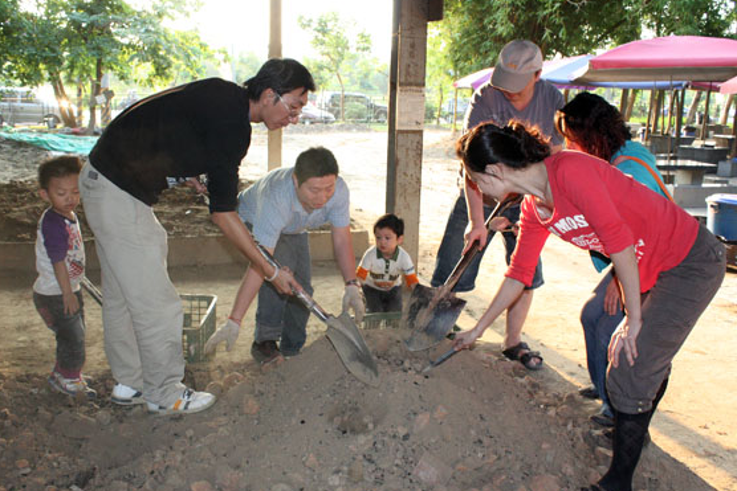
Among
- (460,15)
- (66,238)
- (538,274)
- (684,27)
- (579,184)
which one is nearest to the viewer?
(579,184)

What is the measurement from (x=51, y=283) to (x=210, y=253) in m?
2.38

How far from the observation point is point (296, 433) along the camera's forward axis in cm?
227

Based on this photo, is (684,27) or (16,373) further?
(684,27)

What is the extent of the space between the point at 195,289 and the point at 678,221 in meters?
3.54

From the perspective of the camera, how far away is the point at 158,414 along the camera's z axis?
263 cm

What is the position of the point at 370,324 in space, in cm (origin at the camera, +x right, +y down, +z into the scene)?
(1, 45, 335)

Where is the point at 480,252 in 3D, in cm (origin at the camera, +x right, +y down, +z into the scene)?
(60, 4, 321)

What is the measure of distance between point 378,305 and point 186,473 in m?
1.88

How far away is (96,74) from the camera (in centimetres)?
1269

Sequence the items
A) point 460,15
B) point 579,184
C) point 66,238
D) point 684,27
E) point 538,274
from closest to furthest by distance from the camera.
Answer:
point 579,184 → point 66,238 → point 538,274 → point 684,27 → point 460,15

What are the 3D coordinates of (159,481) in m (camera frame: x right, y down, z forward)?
(-0.75, 0.84, 2.12)

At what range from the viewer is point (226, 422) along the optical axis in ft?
8.19

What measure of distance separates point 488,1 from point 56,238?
1488 centimetres

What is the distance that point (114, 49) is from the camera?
39.8 ft

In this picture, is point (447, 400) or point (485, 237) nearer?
point (447, 400)

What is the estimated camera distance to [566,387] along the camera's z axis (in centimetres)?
321

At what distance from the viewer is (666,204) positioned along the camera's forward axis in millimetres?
2027

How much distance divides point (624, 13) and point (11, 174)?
1371 centimetres

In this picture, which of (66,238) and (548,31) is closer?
(66,238)

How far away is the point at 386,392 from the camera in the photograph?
2.38m

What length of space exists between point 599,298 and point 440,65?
19.2 meters

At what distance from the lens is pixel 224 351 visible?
3.51 m
